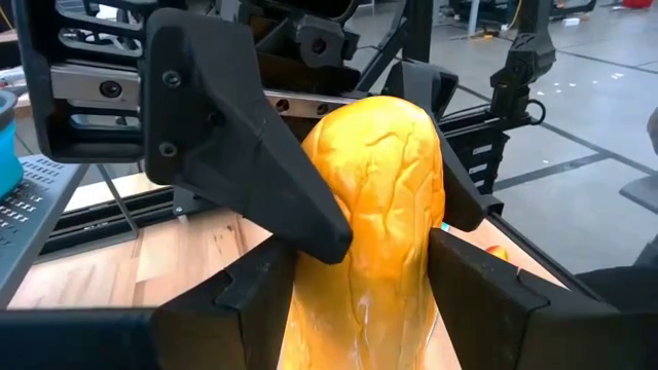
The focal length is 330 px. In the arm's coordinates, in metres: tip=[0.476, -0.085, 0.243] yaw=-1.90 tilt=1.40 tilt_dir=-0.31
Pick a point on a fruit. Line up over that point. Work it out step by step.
Fruit: pixel (362, 317)
Going straight down, the gripper lands at: (362, 246)
Offset right in the image ~ -0.002 m
Offset up in the image ~ -0.020 m
Image right, in the arm's axes = (cos(yaw), sin(yaw)) = (cos(-1.90), sin(-1.90)) = (-0.323, -0.946)
Image up, in the arm's axes = (-sin(yaw), cos(yaw)) = (0.946, -0.323)
Move = offset right * image right + offset up * image up = -0.002 * (-0.323, -0.946) + (-0.020) * (0.946, -0.323) = (-0.018, 0.008) m
New position = tip + move = (0.476, -0.085) + (-0.018, 0.008) = (0.458, -0.077) m
Distance to move = sqrt((-0.018)**2 + 0.008**2) = 0.01970 m
Lined up before the move (within 0.02 m)? 0.01970 < 0.02, so yes
